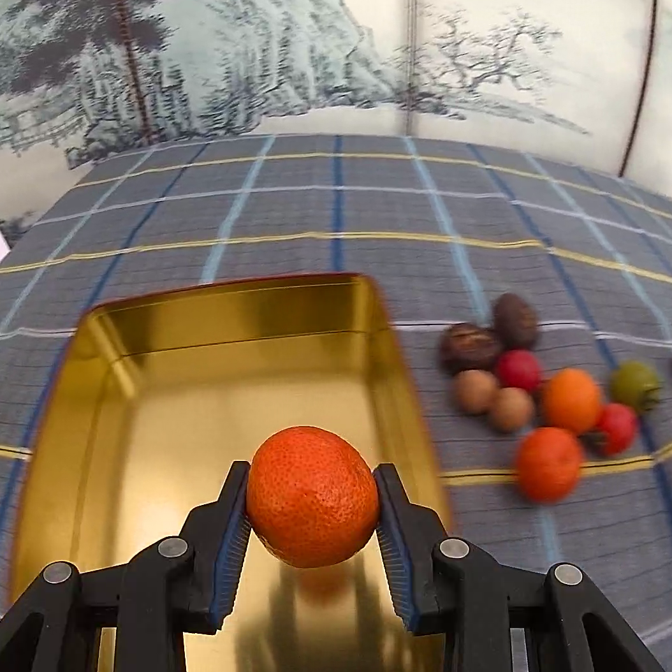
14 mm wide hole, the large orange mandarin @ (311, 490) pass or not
no

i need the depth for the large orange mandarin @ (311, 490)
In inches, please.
roughly 3.7 in

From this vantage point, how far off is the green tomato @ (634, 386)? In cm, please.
roughly 18.4 cm

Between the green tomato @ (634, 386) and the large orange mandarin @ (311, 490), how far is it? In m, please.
roughly 0.221 m

